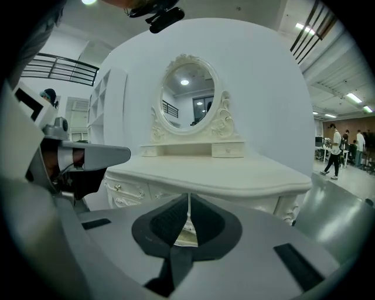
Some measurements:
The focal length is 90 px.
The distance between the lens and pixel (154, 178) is 9 in.
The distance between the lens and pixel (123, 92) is 33 in.
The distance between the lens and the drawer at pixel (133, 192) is 13 in.
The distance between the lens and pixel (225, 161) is 14 in.
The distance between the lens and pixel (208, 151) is 20 in.
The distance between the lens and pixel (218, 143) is 17 in.
